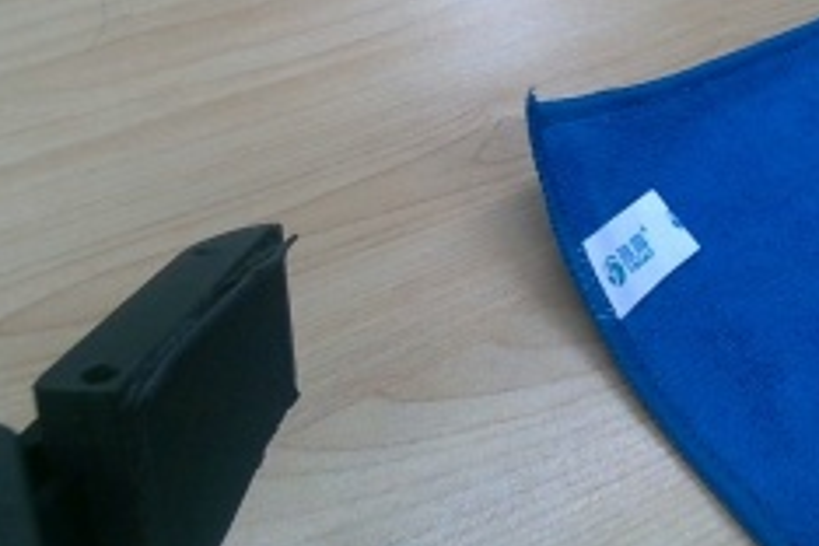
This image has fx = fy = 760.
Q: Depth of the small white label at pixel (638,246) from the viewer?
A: about 7.8 in
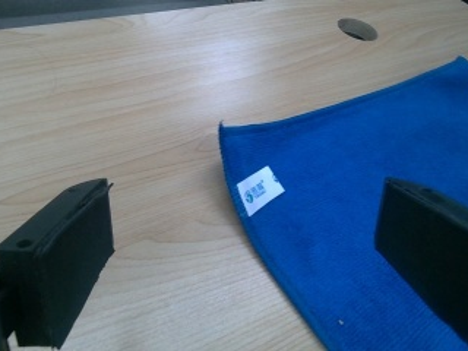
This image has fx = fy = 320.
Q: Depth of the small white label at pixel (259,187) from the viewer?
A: about 8.0 in
